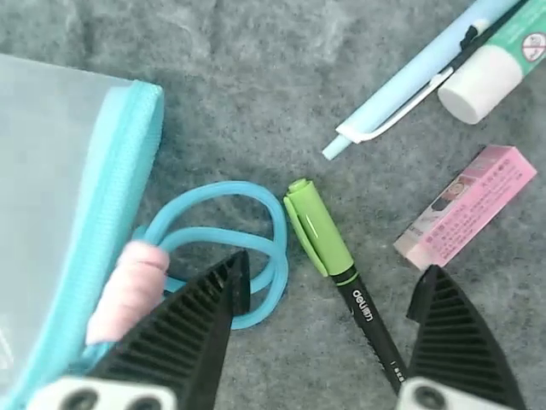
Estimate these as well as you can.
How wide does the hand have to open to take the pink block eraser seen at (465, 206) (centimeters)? 2cm
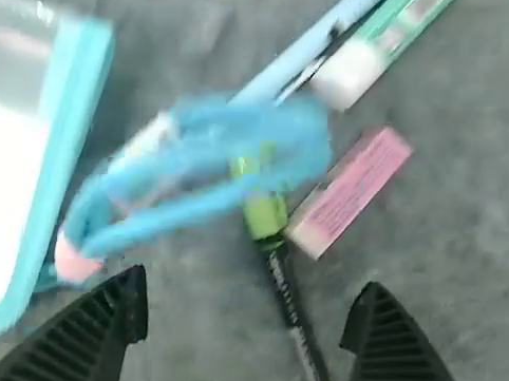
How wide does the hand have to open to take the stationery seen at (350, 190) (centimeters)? 2cm
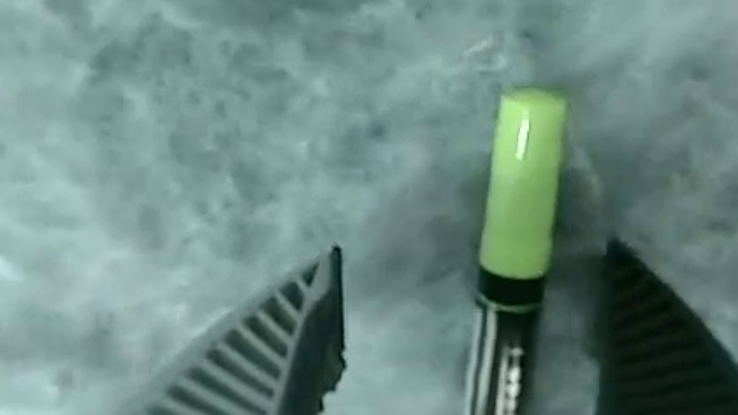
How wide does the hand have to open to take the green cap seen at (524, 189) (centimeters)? 1cm
